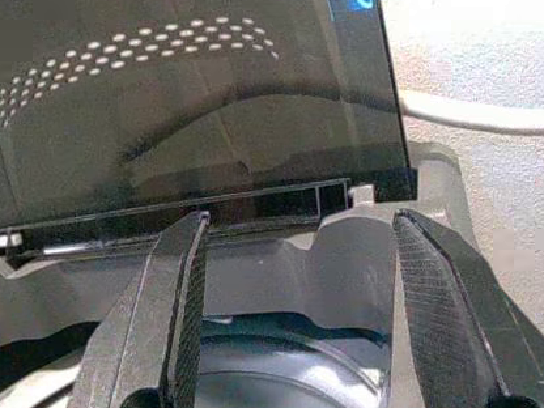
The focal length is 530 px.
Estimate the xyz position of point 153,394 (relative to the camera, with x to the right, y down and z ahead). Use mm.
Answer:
(-15, 25, 70)

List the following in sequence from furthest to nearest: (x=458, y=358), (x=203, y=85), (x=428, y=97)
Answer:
1. (x=203, y=85)
2. (x=428, y=97)
3. (x=458, y=358)

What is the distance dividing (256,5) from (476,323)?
0.322m

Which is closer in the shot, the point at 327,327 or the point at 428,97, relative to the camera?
the point at 428,97

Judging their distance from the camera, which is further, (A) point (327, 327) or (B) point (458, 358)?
(A) point (327, 327)

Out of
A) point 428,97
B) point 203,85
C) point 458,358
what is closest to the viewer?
point 458,358

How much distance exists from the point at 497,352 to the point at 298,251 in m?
0.303

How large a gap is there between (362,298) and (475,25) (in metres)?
0.286

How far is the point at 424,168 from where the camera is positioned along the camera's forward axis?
1.205 ft

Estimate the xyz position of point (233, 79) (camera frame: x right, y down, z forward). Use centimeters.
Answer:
(-2.9, -9.4, 38.9)

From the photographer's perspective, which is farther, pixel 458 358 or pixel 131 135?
pixel 131 135

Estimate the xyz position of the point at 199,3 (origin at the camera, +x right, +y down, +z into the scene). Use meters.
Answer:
(-0.053, -0.146, 0.371)

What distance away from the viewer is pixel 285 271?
392 mm

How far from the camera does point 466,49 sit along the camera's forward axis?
49.2 centimetres

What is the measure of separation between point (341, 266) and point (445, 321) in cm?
27.6

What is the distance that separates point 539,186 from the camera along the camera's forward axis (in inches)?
20.61

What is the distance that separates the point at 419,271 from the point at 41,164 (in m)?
0.442

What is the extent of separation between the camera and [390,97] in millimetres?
349

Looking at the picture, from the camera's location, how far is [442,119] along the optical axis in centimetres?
35.2

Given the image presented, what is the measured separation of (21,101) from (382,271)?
0.337 meters

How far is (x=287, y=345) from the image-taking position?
0.453m

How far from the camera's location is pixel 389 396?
193 millimetres

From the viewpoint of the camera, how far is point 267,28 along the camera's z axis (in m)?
0.362
